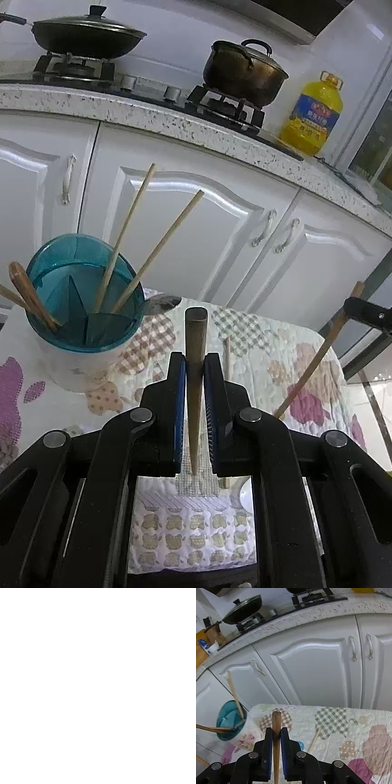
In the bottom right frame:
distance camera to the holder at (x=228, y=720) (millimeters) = 337
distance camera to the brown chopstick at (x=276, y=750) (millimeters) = 119
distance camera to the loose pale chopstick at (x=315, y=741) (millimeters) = 294
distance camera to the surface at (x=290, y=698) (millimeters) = 720
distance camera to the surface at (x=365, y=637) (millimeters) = 355
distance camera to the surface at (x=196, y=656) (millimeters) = 800
